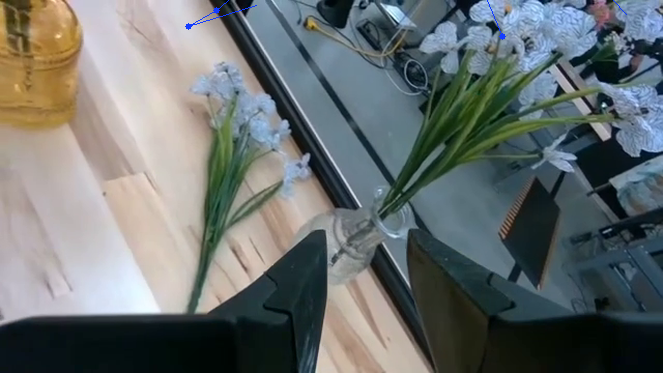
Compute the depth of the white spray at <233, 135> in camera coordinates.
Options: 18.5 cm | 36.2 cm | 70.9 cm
36.2 cm
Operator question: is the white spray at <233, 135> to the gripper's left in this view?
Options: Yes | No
Yes
